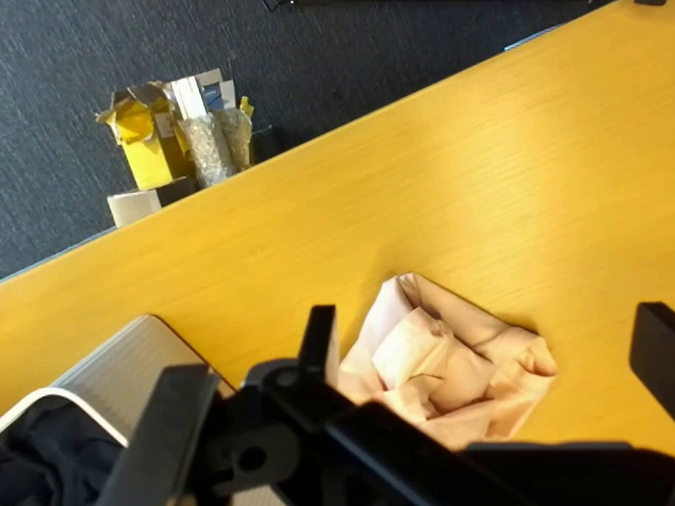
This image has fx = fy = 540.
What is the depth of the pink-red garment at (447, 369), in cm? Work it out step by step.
Actual span ≈ 18.3 cm
Opposite edges: (362, 325), (530, 412)
Apparent span = sqrt((530 - 362)^2 + (412 - 325)^2) = 189 px
Depth = focal length * actual span / apparent span = 540 * 18.3 / 189 = 52.3 cm
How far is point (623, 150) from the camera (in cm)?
47.9
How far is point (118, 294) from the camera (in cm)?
53.2
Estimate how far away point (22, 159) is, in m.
1.261
